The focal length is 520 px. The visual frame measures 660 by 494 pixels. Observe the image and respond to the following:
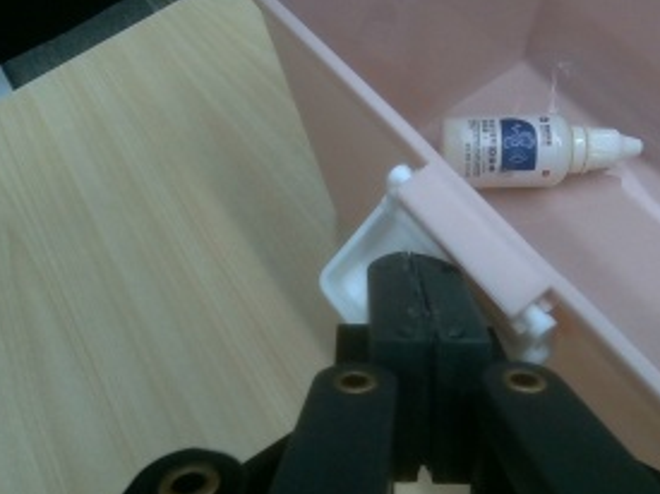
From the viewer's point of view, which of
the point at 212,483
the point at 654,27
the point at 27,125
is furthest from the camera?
the point at 27,125

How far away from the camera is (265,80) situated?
28.7 centimetres

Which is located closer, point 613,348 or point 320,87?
point 613,348

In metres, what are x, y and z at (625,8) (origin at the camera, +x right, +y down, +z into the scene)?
(0.126, -0.102, 0.217)

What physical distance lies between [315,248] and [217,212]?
54mm

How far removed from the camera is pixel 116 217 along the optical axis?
0.868 ft

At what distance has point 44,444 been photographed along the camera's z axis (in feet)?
0.724

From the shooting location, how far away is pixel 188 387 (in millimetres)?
220

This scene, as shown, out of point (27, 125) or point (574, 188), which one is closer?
point (574, 188)

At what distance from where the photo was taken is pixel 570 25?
0.244 metres

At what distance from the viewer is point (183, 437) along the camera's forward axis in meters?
0.211

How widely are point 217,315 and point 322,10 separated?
0.430 ft

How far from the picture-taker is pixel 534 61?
0.847 feet

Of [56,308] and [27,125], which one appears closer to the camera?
[56,308]

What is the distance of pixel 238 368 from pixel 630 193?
0.606ft

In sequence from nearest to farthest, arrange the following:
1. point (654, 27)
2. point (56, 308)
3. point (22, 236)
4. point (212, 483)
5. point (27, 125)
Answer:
point (212, 483)
point (654, 27)
point (56, 308)
point (22, 236)
point (27, 125)

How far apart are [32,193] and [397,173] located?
259mm

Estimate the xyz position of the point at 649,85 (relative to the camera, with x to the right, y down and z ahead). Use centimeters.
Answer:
(14.4, -7.3, 22.7)

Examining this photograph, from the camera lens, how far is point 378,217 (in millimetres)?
91

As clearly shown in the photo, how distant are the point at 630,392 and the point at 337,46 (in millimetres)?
159

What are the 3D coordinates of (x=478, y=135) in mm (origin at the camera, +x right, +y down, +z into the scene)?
(61, -45, 211)

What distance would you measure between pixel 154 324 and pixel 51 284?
0.060m

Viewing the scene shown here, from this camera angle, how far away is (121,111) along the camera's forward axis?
0.295 m
